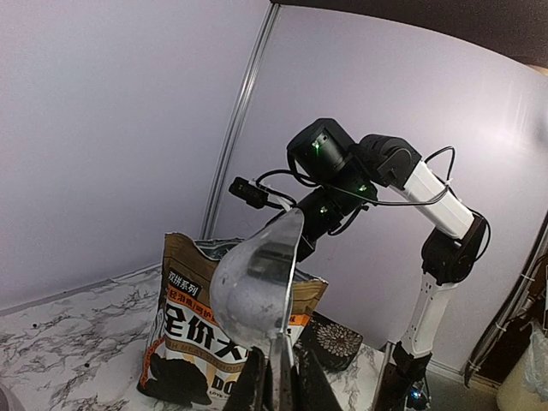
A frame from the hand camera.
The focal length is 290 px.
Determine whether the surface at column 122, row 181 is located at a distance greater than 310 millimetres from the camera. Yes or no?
Yes.
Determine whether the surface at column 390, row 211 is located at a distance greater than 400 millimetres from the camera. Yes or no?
Yes.
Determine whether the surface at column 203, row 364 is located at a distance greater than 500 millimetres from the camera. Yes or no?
No.
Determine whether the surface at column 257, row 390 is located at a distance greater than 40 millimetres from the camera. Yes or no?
Yes.
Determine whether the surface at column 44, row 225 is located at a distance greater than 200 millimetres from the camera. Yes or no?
Yes.
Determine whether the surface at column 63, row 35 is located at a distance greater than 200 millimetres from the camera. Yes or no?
Yes.
